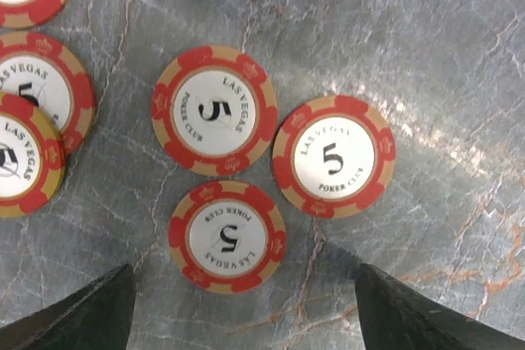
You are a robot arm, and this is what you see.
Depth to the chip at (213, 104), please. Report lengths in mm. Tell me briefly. Seen from the camera, the chip at (213, 104) lies at a depth of 135 mm.
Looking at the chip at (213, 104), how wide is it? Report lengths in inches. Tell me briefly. The breadth of the chip at (213, 104) is about 1.5 in.
